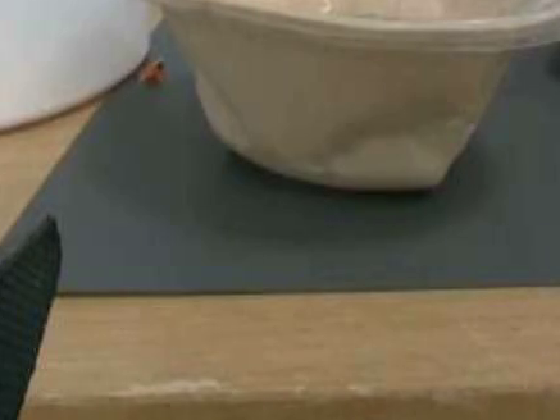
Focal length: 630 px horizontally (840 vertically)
How far away from the viewer does the bowl near (364, 53) sit?
A: 0.356 m B: 0.214 m
B
the depth at the surface at (321, 181)?
A: 0.266 m B: 0.504 m
A
Between the surface at (536, 4) and the surface at (30, 37), which is further from where the shot was taken?
A: the surface at (536, 4) B: the surface at (30, 37)
B
Is the gap between the camera and the surface at (487, 35) smaller than 0.3 m?
A: Yes B: No
A
